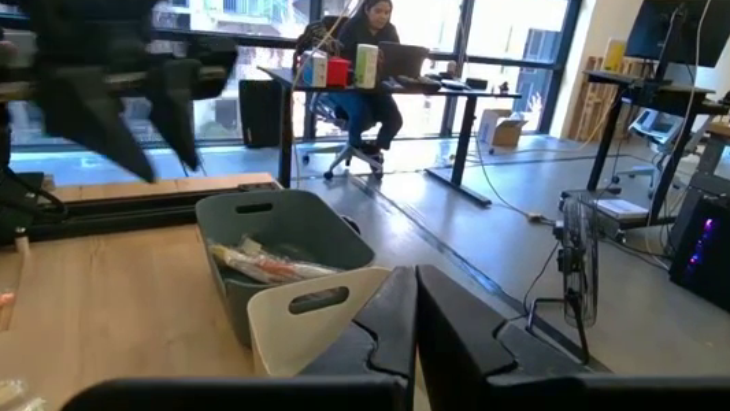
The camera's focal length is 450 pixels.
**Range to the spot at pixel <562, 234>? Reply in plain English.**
From the lens, the spot at pixel <562, 234> is about 1.786 m away.

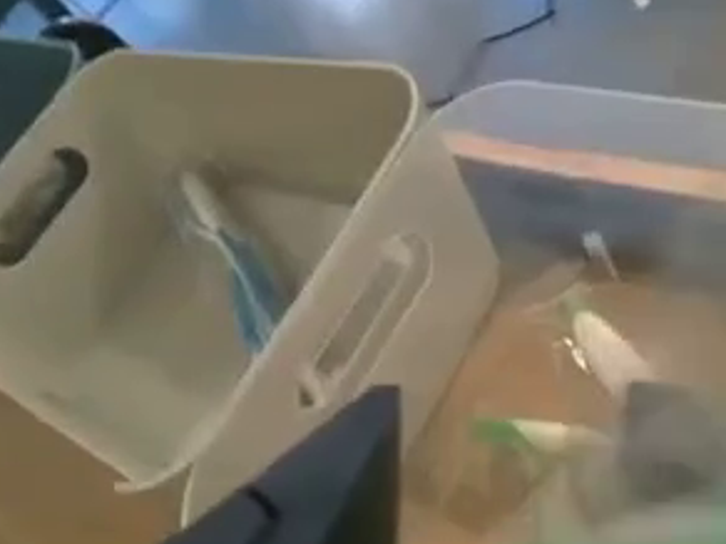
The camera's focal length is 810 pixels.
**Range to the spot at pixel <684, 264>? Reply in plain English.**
From the lens, the spot at pixel <684, 264> is about 0.222 m away.

